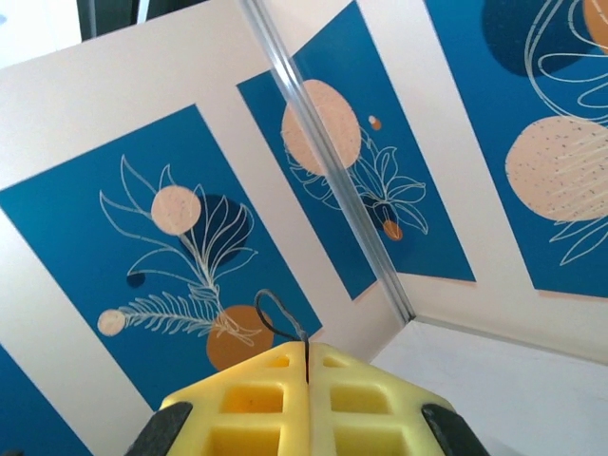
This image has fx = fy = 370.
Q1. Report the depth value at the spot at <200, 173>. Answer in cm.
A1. 82.0 centimetres

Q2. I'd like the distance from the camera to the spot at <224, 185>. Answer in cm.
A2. 84.3 centimetres

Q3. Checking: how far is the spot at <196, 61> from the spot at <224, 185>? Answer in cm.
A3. 27.9 centimetres

